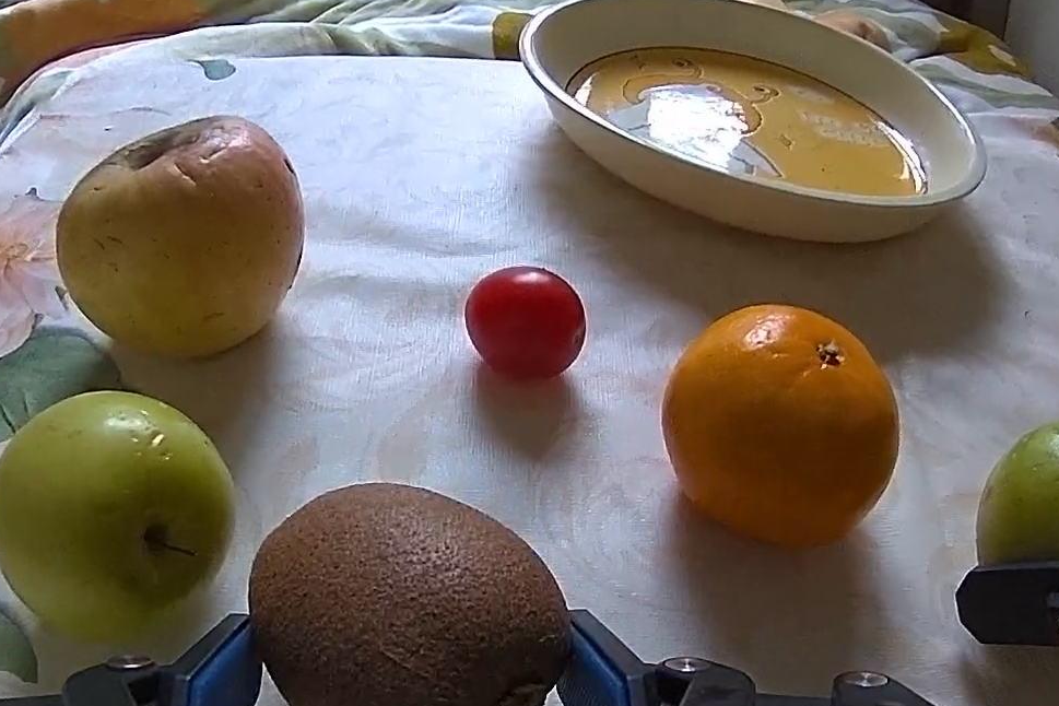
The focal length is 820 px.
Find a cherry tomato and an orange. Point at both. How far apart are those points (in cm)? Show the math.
Cherry tomato: pixel (527, 321), depth: about 20.5 cm
Orange: pixel (781, 424), depth: about 15.6 cm
Offset in the image plane: about 5.4 cm
Depth offset = 20.5 - 15.6 = 4.9 cm
Straight-line distance = sqrt(offset in the image plane^2 + depth offset^2) = sqrt(5.4^2 + 4.9^2) = 7.3 cm
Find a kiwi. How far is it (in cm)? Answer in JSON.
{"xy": [411, 621], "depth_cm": 11.8}
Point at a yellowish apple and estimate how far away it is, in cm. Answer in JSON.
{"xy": [183, 236], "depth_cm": 19.0}
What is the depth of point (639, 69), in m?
0.336
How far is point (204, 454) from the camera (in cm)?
16.5
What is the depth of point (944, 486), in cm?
19.1
